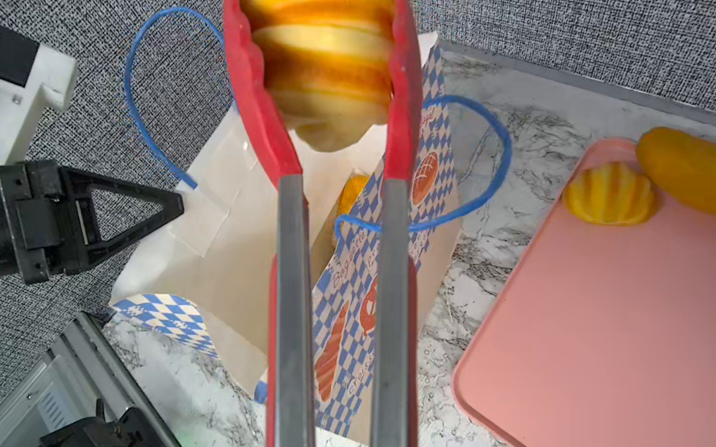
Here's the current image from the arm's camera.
viewer distance to the spot at pixel (715, 84): 54 centimeters.
which farther the pink tray at (657, 375) or the spot at pixel (391, 179): The pink tray at (657, 375).
the spot at pixel (50, 144) depth (from camera): 55 centimeters.
depth of the spot at pixel (643, 348): 42 centimeters.
line length the spot at pixel (391, 179) to the spot at pixel (115, 12): 62 centimeters.
line length the spot at pixel (198, 353) to the pink tray at (657, 375): 55 centimeters.
the spot at pixel (198, 353) range from camera: 56 centimeters.
camera-to-spot at pixel (468, 150) distance: 61 centimeters.
